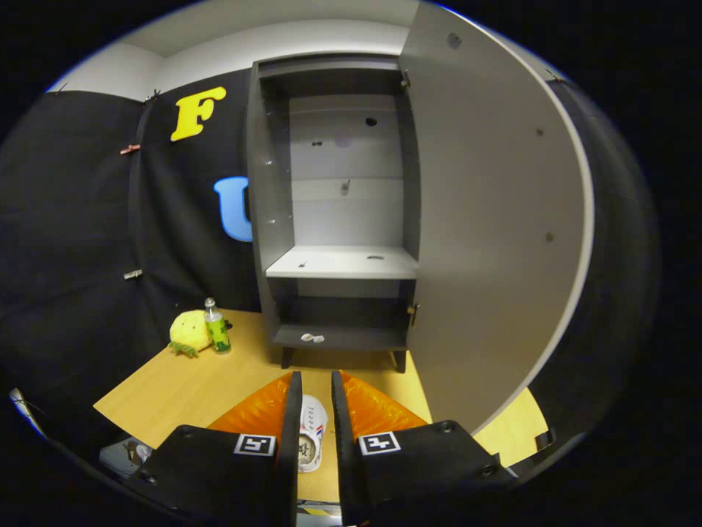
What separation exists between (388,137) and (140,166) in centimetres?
101.8

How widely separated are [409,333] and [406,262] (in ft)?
0.630

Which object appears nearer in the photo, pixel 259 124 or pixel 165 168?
pixel 259 124

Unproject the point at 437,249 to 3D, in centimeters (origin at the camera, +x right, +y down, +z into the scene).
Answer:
(14.3, -2.6, 37.7)

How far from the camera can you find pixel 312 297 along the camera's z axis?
0.792 metres

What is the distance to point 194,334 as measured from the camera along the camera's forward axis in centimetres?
58.0

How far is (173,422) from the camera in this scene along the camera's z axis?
0.310 metres

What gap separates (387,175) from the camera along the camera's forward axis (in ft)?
2.265

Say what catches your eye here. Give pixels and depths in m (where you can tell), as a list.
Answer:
- grey shoe cabinet [270,219]: 0.524 m
- wooden tabletop [188,396]: 0.412 m
- white shoe [312,428]
- green-labelled bottle [217,326]: 0.585 m
- yellow plush toy [189,331]: 0.575 m

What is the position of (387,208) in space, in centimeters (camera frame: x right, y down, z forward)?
(11.8, -19.6, 72.2)

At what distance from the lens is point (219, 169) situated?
0.753m

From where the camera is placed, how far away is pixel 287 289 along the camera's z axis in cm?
67.0

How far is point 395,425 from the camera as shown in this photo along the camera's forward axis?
0.077m

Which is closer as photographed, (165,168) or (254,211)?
(254,211)

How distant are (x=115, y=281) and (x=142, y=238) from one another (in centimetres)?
24.9

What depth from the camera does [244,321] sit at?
817 mm

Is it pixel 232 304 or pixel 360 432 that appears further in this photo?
pixel 232 304

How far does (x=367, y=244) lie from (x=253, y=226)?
399 millimetres
